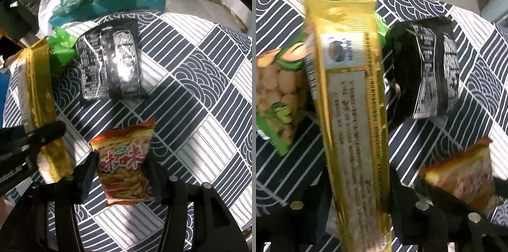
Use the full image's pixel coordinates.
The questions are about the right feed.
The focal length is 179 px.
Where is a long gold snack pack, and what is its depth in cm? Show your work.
Position in the image: (351, 116)
Endpoints: (323, 141), (387, 137)
Apparent size = √((387 − 323)² + (141 − 137)²) = 64 px
Physical size ≈ 3.2 cm
Depth = focal length × physical size / apparent size = 179 × 3.2 / 64 = 9.0 cm
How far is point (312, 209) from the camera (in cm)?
7.5
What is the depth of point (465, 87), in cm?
19.1
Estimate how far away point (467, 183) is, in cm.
12.8
